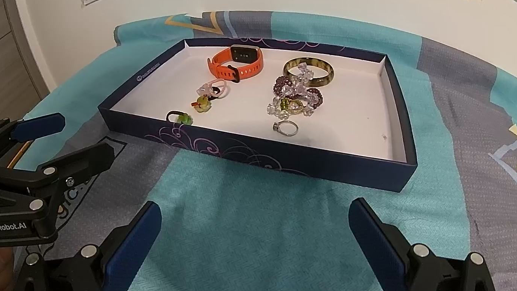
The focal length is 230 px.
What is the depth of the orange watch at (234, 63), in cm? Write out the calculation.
True size ≈ 6.9 cm
Edge pixels: (211, 73), (262, 53)
Apparent size = √((262 - 211)² + (73 - 53)²) = 55 px
Depth = focal length × true size / apparent size = 230 × 6.9 / 55 = 28.9 cm
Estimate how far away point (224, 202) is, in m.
0.159
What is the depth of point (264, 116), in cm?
22.1
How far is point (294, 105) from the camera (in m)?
0.217
